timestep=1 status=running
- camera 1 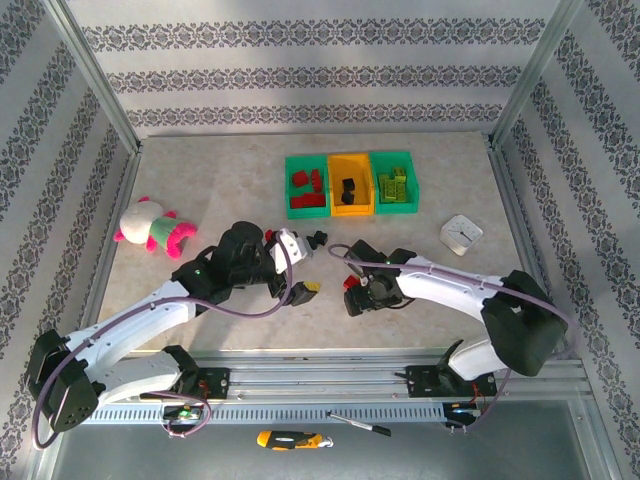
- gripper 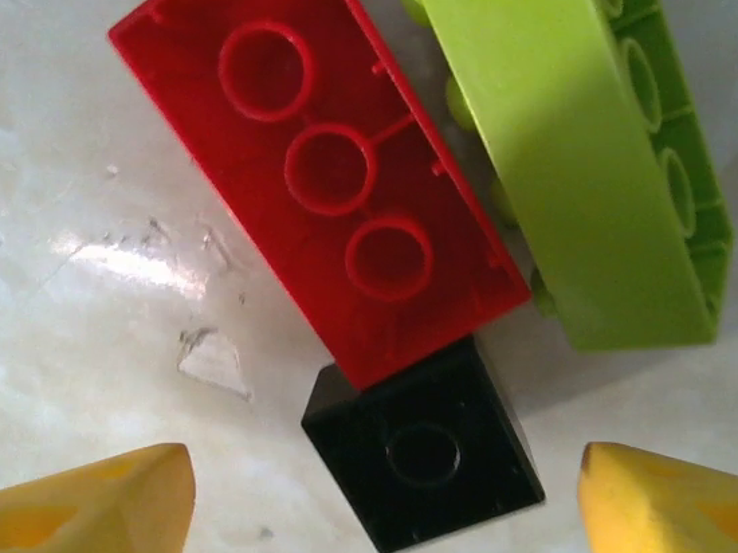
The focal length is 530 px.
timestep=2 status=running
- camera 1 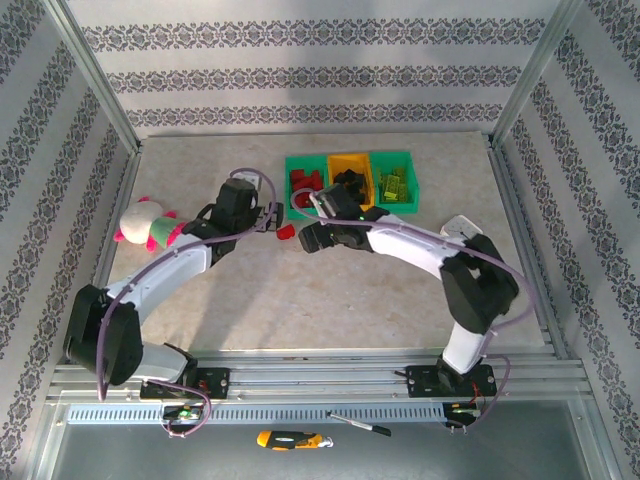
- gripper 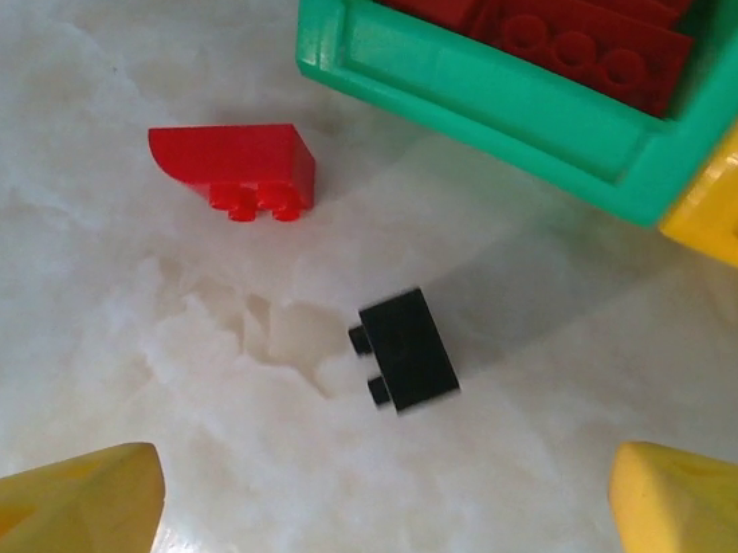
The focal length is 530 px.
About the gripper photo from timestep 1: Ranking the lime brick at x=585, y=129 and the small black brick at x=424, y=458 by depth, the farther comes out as the small black brick.
